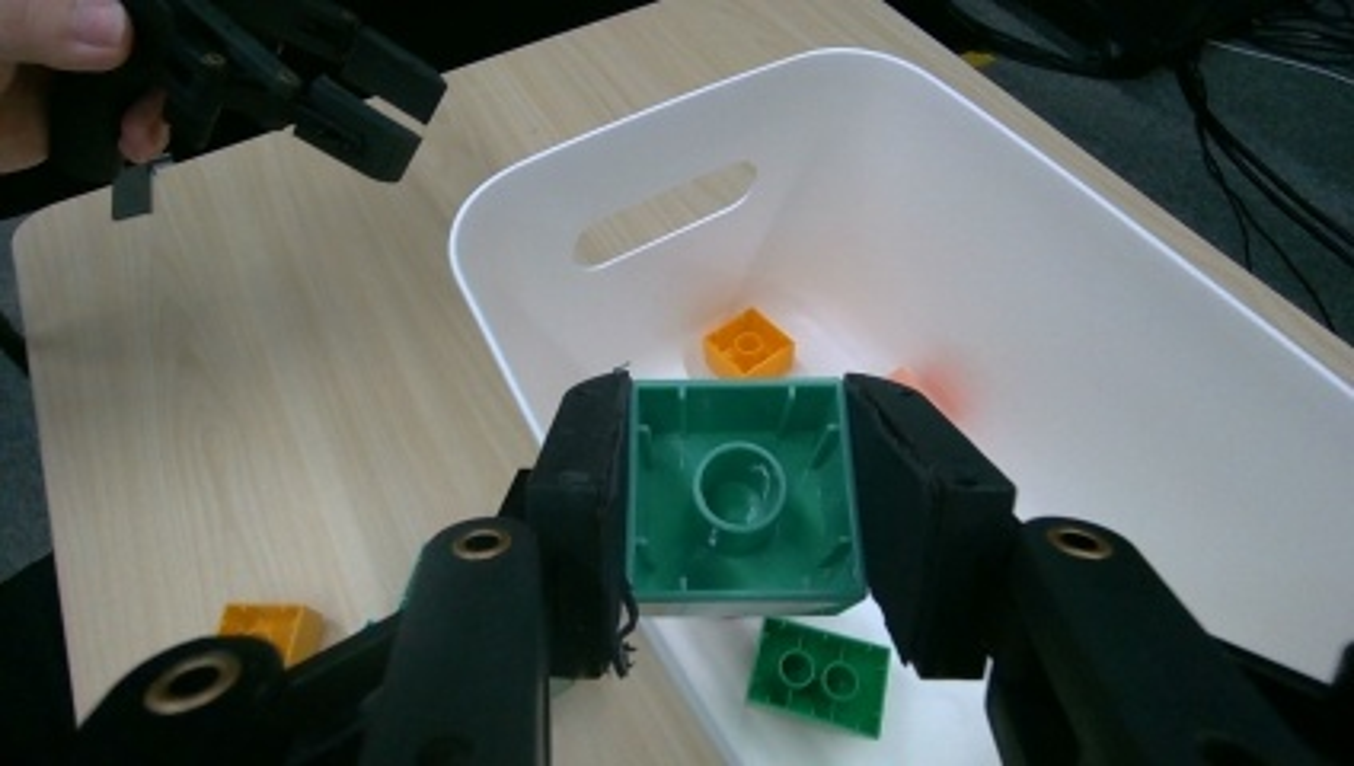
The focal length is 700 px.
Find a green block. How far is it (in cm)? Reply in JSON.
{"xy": [819, 671], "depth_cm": 25.4}
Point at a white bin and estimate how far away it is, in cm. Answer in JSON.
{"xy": [937, 263], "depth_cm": 28.0}
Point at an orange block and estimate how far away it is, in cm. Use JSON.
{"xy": [285, 623], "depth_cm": 27.3}
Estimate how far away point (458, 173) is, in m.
0.43
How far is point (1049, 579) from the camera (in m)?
0.06
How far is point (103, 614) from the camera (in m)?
0.29
